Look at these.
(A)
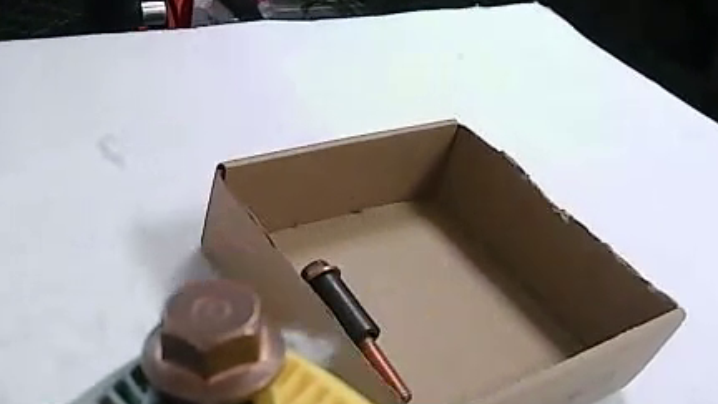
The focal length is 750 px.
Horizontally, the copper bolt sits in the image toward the left.
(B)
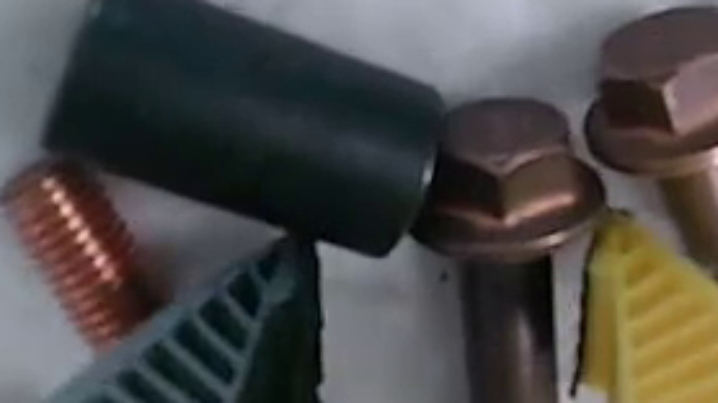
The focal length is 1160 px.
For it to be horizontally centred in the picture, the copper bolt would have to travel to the left.
